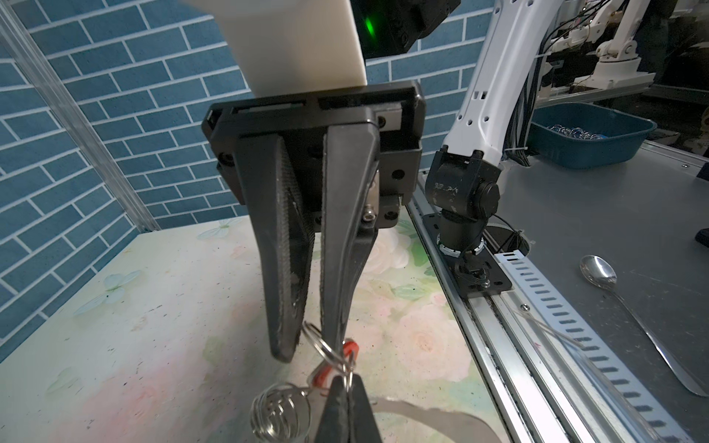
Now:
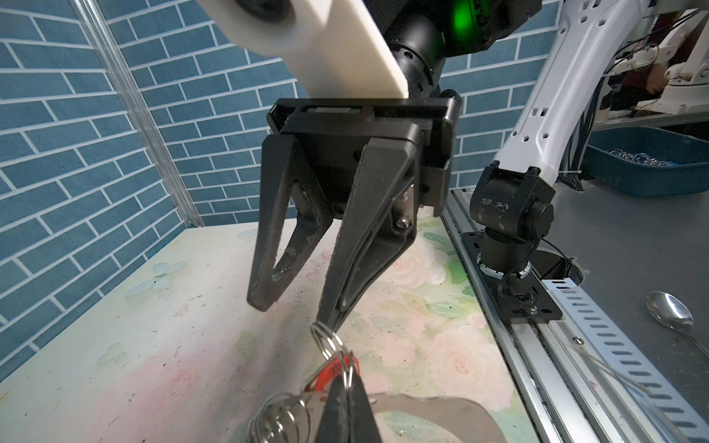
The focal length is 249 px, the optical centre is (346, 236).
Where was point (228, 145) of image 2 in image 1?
[176, 140]
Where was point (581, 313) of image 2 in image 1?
[528, 282]
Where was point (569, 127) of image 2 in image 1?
[508, 109]
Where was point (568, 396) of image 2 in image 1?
[517, 359]
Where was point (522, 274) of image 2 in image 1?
[477, 250]
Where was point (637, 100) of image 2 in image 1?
[574, 76]
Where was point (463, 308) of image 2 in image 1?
[425, 288]
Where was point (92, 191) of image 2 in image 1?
[16, 202]
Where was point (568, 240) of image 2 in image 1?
[518, 214]
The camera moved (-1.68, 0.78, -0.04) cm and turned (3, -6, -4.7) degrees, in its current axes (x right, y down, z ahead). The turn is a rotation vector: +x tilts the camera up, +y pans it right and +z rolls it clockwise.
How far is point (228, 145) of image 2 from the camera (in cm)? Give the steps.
In image 1: (176, 140)
Lens distortion: small
Corrected for the turn = (176, 140) rotated by (-3, 6, 4.7) degrees = (222, 148)
Shift in x = 222 - 228 = -6 px, too small to triangulate
Estimated depth ≈ 63.8 cm
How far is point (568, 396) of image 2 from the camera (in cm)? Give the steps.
In image 1: (517, 359)
Lens distortion: small, but non-square pixels can throw off triangulation
Estimated depth ≈ 24.5 cm
